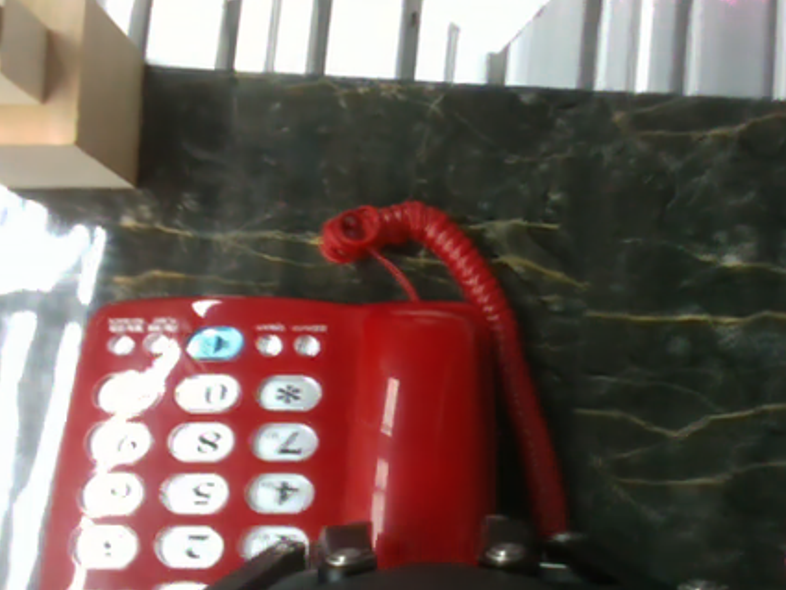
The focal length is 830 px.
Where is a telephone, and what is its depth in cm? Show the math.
Location: (278, 418)
Opposite edges: (60, 461), (519, 363)
Apparent span = sqrt((519 - 60)^2 + (461 - 363)^2) = 469 px
True span: about 17.5 cm
Distance from the camera = focal length * true span / apparent span = 830 * 17.5 / 469 = 31.0 cm
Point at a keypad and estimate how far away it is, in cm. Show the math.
Location: (200, 439)
Opposite edges: (171, 442), (233, 442)
Apparent span = 233 - 171 = 62 px
True span: about 2.3 cm
Distance from the camera = focal length * true span / apparent span = 830 * 2.3 / 62 = 30.8 cm
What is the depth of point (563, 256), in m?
0.351
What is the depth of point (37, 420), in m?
0.341
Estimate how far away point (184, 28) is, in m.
0.363
